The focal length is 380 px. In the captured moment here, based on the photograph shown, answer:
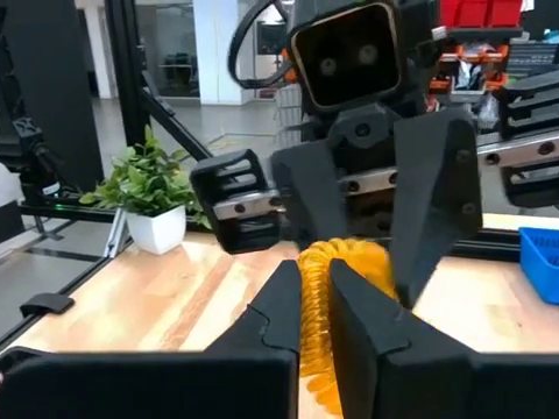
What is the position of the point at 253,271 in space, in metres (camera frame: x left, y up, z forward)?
(0.037, -0.088, 0.532)

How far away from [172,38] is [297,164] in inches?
213.47

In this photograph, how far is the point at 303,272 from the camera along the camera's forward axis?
100mm

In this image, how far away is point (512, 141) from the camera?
6.49 inches

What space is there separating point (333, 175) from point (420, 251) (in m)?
0.051

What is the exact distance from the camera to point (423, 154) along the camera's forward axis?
151 mm

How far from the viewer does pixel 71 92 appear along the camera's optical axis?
255.8 centimetres

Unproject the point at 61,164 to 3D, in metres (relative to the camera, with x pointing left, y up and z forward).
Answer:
(0.430, 0.088, 0.730)

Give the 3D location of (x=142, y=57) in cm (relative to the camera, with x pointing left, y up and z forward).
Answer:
(20.6, 22.8, 56.0)

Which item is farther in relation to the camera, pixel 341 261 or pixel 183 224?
pixel 183 224

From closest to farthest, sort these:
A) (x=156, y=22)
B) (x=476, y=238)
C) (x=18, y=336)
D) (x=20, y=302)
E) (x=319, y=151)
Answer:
(x=319, y=151)
(x=18, y=336)
(x=476, y=238)
(x=20, y=302)
(x=156, y=22)

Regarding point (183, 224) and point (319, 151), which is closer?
point (319, 151)

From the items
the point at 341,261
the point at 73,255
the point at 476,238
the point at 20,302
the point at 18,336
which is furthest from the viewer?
the point at 73,255

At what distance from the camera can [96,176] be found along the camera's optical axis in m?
2.838

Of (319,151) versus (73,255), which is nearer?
(319,151)

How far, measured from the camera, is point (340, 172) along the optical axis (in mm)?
185

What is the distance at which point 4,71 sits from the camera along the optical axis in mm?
640

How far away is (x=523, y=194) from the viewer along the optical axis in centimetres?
17.8

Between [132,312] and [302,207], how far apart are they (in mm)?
363

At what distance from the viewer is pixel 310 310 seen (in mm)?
93

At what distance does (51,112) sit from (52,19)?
1.982ft

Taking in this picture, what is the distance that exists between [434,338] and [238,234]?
16.6cm

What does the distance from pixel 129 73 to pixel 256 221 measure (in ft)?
1.492
